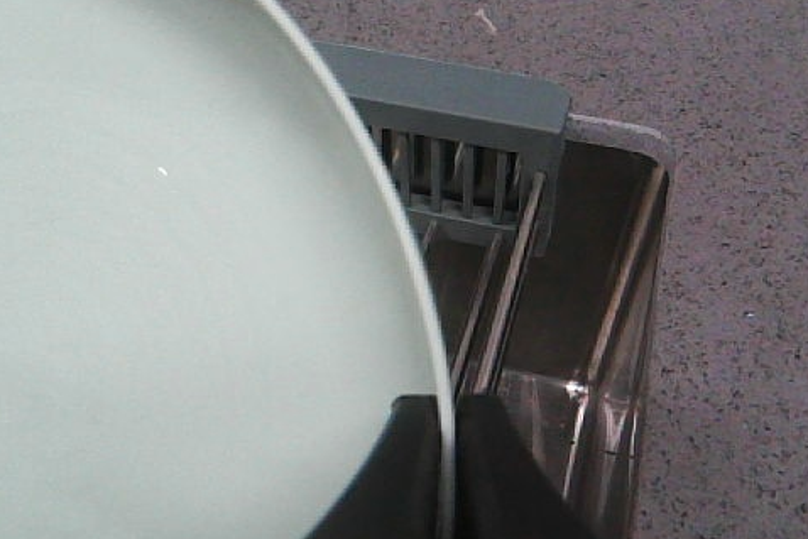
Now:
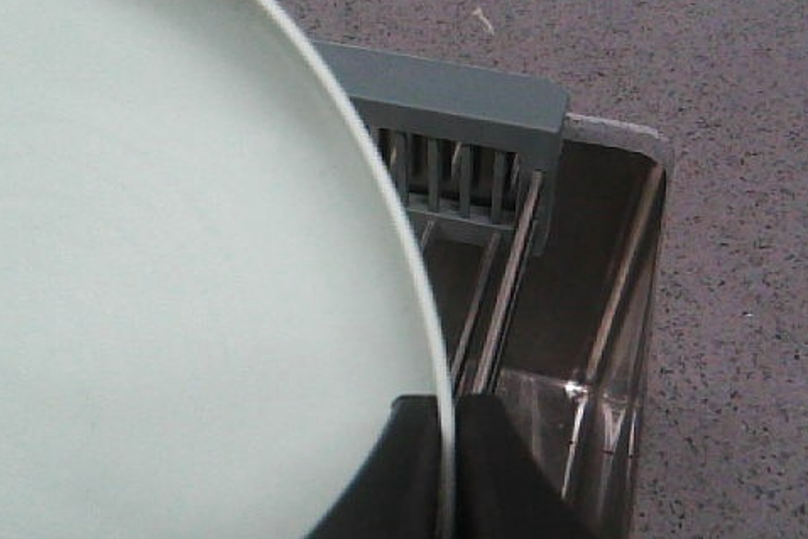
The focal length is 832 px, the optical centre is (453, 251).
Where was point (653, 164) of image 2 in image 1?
[654, 165]
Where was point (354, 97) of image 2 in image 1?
[354, 97]
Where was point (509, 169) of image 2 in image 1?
[511, 170]
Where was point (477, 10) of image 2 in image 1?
[479, 11]
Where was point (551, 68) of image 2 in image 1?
[553, 69]
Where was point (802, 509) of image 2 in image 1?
[803, 508]
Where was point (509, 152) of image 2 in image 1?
[511, 153]
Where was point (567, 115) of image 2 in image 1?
[569, 116]
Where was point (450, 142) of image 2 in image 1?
[452, 143]
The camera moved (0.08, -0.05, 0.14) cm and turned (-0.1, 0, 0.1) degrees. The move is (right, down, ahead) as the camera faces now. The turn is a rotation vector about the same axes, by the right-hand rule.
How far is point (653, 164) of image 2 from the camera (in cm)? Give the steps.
Same point in image 1: (654, 165)
Lens distortion: small
With the camera's turn undone = (654, 165) rotated by (0.1, 0, -0.1) degrees = (654, 163)
Disparity in x = 654 − 653 = 1 px, too small to triangulate
Estimated depth ≈ 38.7 cm
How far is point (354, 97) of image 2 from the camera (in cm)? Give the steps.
Same point in image 1: (354, 97)
Lens distortion: small
With the camera's turn undone = (354, 97) rotated by (0.1, 0, -0.1) degrees = (354, 96)
Disparity in y = 96 − 97 = -1 px, too small to triangulate
Estimated depth ≈ 40.1 cm
